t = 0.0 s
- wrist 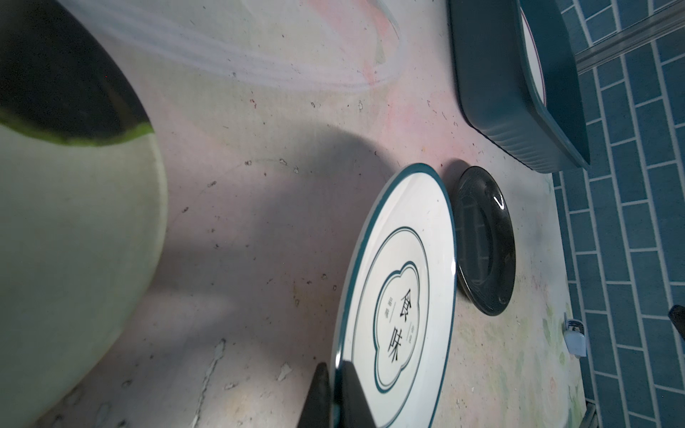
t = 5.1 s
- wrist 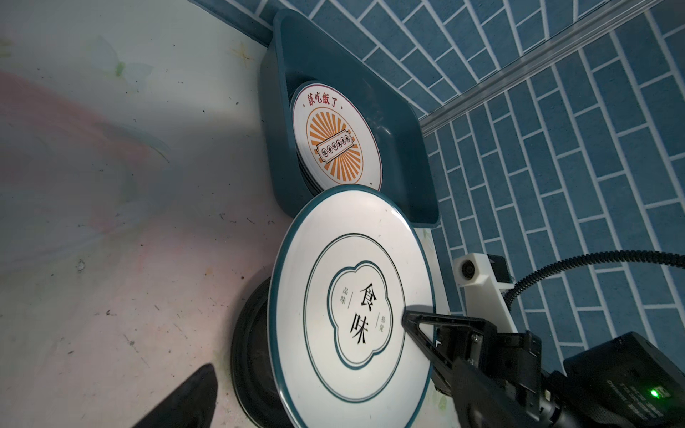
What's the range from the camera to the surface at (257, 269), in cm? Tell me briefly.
I'd say 26.3 cm.
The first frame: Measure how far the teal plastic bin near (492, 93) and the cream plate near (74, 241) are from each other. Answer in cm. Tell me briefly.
35.1 cm
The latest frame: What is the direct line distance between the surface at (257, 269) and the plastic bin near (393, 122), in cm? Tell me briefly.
Roughly 41.2 cm in a straight line.
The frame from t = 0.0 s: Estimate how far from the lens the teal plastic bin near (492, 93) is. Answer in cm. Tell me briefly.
26.1 cm from the camera.
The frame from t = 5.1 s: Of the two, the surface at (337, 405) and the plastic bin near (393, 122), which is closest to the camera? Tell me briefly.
The surface at (337, 405) is closer.
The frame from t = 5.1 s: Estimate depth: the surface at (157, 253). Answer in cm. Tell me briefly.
Close to 20.5 cm.
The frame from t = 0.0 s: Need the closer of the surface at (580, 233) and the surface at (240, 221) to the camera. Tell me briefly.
Closer: the surface at (240, 221)
